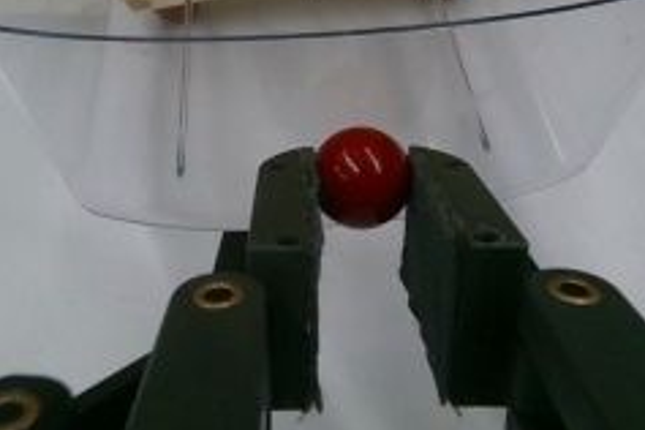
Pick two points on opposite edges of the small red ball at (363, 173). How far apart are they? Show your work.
Real span ≈ 1.7 cm
Edge pixels: (363, 129), (363, 227)
Span in pixels = 227 - 129 = 98 px
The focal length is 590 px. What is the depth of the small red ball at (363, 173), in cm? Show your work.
Depth = focal length · real span / span in pixels = 590 · 1.7 / 98 = 10.2 cm
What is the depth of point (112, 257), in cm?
15.7
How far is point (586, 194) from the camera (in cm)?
16.6
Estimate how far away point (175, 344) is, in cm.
6.0
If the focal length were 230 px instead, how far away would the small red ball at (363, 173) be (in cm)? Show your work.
Depth = focal length · real span / span in pixels = 230 · 1.7 / 98 = 4.0 cm
